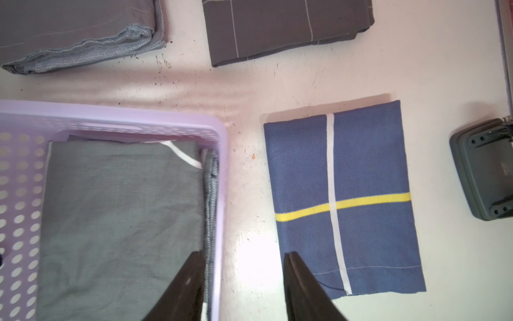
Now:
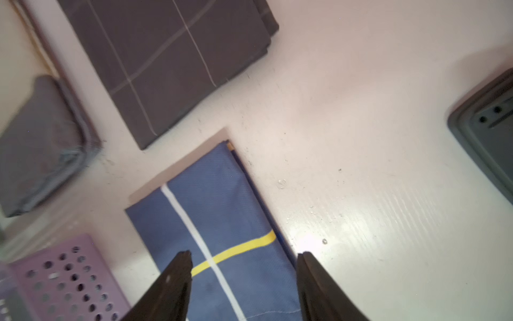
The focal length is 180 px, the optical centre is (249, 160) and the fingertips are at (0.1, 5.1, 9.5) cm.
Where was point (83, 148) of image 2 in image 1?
[153, 34]
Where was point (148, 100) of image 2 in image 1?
[241, 23]
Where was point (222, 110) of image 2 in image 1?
[300, 65]
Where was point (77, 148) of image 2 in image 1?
[150, 31]
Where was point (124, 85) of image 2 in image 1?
[223, 0]
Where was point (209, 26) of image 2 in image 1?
out of view
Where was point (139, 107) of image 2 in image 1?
[229, 25]
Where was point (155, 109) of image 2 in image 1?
[246, 34]
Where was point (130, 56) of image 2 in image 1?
out of view
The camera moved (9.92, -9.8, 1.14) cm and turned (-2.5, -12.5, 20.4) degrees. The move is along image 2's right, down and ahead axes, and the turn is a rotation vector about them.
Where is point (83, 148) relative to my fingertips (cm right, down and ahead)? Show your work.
Match in image 1: (153, 34)
Lens distortion: small, but non-square pixels can throw off triangulation
Depth ≈ 23.0 cm
Right of the camera ≈ -21.4 cm
Down from the camera ≈ -1.5 cm
Offset = (right, down, depth) - fingertips = (-21.4, -1.5, 23.0) - (0.1, 5.1, 9.5) = (-21.5, -6.6, 13.5) cm
If I closed now, would that point be between the fingertips? no
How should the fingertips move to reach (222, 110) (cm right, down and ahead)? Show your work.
Match in image 1: (300, 65)
Lens distortion: small
Corrected for the turn = (300, 65) rotated by (2.5, 12.5, -20.4) degrees = (304, 27)
Shift in y = 27 - 110 = -83 px
Pixels from centre = 27 - 160 = -133 px
Depth = (focal length · move down - pixels from centre · move ahead) / shift = (180 · (-9.8) - (-133) · 1.14) / (-83) = (-1764 - (-151.62)) / (-83) = -1612.38 / (-83) = 19.4 cm
Right of the camera ≈ -2.9 cm
Down from the camera ≈ -5.0 cm
Offset = (right, down, depth) - fingertips = (-2.9, -5.0, 19.4) - (0.1, 5.1, 9.5) = (-3.0, -10.1, 9.9) cm
If I closed now, would that point be between the fingertips? no
